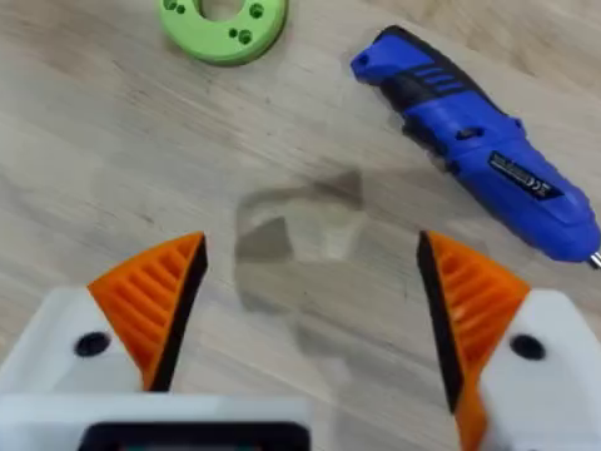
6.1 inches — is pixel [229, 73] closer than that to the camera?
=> nope
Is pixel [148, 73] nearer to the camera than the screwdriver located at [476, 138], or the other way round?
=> the screwdriver located at [476, 138]
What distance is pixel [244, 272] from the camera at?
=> 350 millimeters
